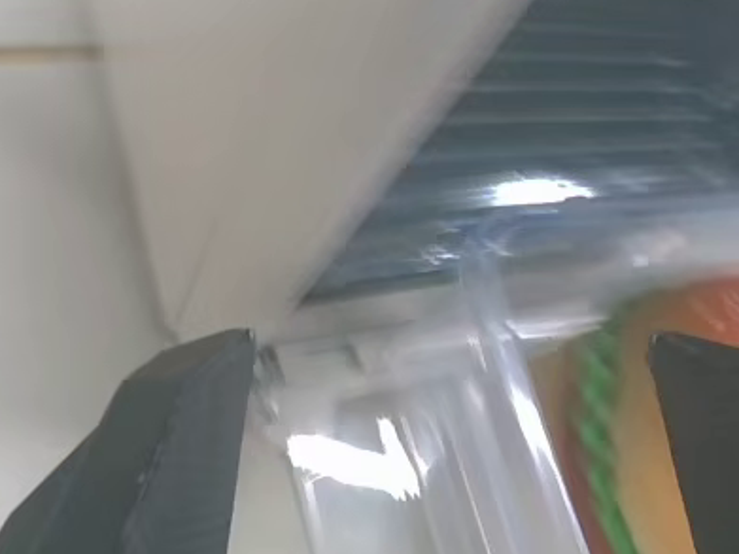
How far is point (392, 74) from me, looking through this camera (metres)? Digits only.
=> 0.089
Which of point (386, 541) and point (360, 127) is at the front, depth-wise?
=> point (360, 127)
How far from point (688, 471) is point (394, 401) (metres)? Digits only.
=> 0.137
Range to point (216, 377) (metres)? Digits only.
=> 0.086
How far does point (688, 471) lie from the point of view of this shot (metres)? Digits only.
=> 0.087
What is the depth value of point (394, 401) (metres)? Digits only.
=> 0.219
